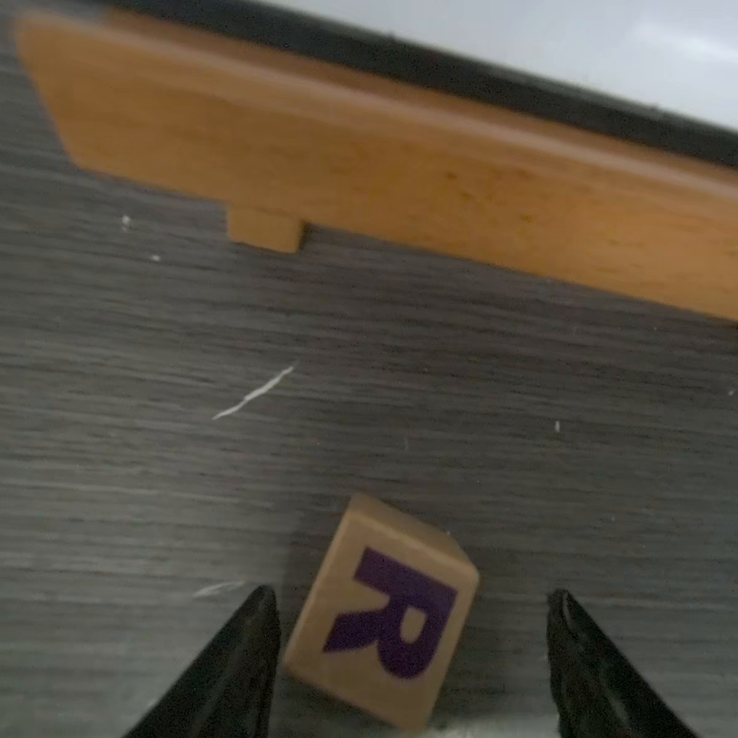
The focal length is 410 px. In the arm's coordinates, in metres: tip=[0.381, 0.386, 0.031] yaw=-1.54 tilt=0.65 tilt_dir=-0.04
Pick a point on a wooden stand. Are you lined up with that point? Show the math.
Wooden stand: at (199, 114)
Spot straight below the gripper: (432, 608)
Offset right in the image ≈ -0.040 m
Offset up in the image ≈ 0.081 m
Image right, in the arm's axes = (cos(yaw), sin(yaw)) = (cos(-1.54), sin(-1.54)) = (0.031, -1.000)
Image up, in the arm's axes = (-sin(yaw), cos(yaw)) = (1.000, 0.031)
Move = offset right × image right + offset up × image up = -0.040 × (0.031, -1.000) + 0.081 × (1.000, 0.031) = (0.080, 0.043) m
Goal = tip + move = (0.381, 0.386) + (0.080, 0.043) = (0.461, 0.429) m
Length of the move = √(0.080² + 0.043²) = 0.091 m
Lined up (within 0.02 m)? 0.091 ≥ 0.02, so no
